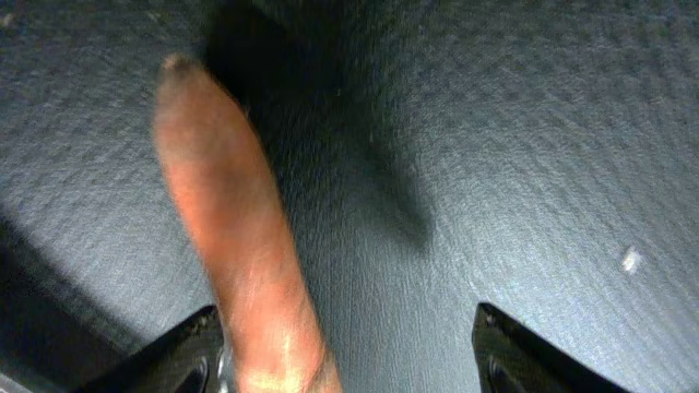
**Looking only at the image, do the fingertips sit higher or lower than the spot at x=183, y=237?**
The fingertips are lower in the image.

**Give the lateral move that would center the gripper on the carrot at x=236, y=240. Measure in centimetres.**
2.4 cm left to line up with the carrot at x=236, y=240.

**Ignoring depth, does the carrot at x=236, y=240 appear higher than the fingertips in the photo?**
Yes.

